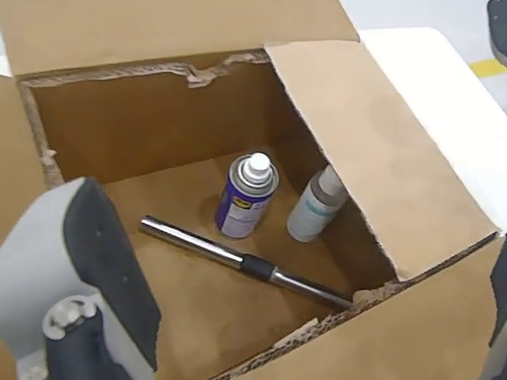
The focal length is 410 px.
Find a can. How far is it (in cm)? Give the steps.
Location: (253, 179)
Opposite edges: (224, 188), (267, 201)
Span in the image = √((267 - 224)² + (201 - 188)²) = 45 px
Actual span ≈ 3.9 cm
Depth = focal length · actual span / span in the image = 410 · 3.9 / 45 = 35.5 cm
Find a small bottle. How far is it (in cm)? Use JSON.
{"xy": [323, 194], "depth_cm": 38.3}
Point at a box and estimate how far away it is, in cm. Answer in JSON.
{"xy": [153, 64], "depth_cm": 31.9}
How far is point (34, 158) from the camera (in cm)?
25.1
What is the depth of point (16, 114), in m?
0.259
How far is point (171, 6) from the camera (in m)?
0.341
